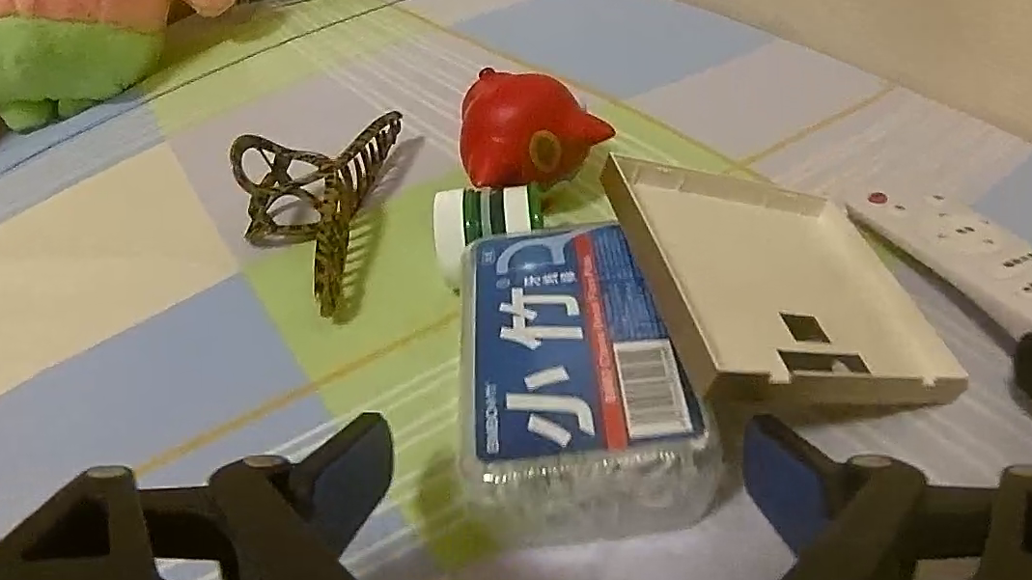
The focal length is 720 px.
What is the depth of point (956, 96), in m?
0.305
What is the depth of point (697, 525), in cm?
15.9
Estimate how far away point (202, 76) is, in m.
0.398
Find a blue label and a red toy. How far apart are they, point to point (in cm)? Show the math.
Blue label: pixel (575, 353), depth ≈ 16.4 cm
Red toy: pixel (527, 131), depth ≈ 23.7 cm
Offset in the image plane ≈ 6.5 cm
Depth offset = 23.7 - 16.4 = 7.3 cm
Total distance = sqrt(offset in the image plane^2 + depth offset^2) = sqrt(6.5^2 + 7.3^2) = 9.8 cm
